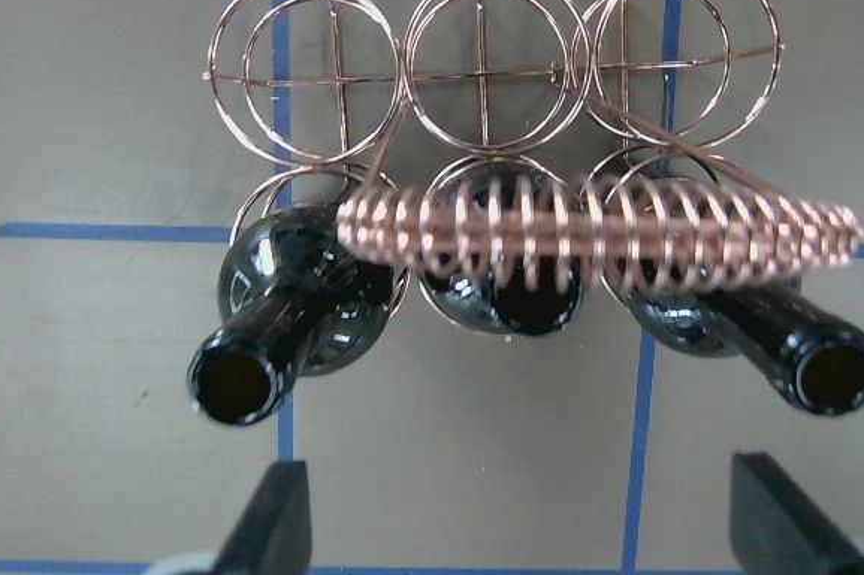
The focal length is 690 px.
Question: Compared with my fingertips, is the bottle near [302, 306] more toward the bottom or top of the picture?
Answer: top

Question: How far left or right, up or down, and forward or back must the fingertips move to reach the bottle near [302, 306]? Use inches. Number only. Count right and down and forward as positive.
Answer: [-2.5, -0.9, 2.6]

